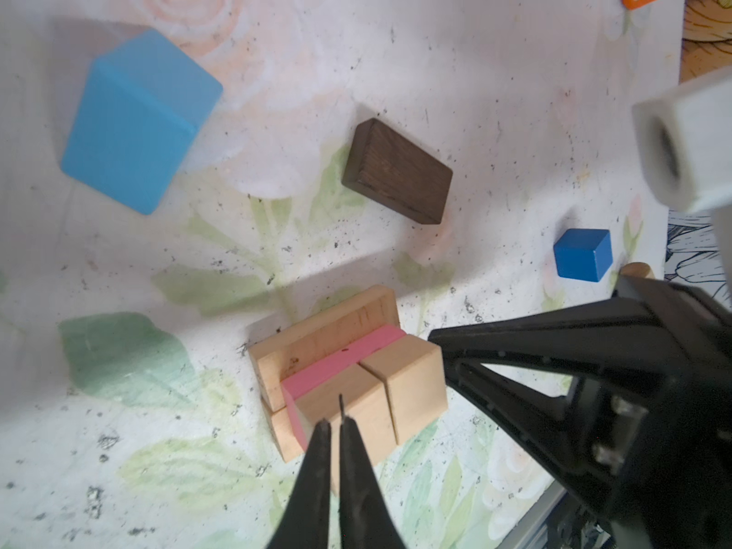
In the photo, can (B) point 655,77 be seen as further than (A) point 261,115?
Yes

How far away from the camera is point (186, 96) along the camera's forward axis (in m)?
0.092

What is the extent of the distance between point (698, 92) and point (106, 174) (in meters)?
0.174

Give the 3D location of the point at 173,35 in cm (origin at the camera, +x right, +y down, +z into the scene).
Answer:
(-6.9, -8.1, 10.2)

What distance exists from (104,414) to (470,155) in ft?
0.735

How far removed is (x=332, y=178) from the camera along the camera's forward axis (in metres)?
0.147

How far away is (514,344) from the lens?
0.416ft

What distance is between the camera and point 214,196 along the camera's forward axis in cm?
11.7

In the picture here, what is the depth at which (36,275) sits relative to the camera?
0.293 feet

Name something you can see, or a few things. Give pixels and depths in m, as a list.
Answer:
- dark blue cube (582, 255): 0.268 m
- light blue block (136, 124): 0.083 m

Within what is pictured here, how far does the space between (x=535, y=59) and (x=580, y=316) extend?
19.7cm

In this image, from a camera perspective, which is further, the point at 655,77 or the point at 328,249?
the point at 655,77

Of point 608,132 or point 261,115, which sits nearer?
point 261,115

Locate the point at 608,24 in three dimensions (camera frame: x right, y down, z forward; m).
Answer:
(0.215, -0.209, 0.290)

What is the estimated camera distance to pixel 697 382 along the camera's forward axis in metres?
0.098

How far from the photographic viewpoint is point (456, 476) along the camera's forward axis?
241mm

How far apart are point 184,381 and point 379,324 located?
9.0 cm

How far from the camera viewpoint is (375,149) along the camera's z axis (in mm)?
142
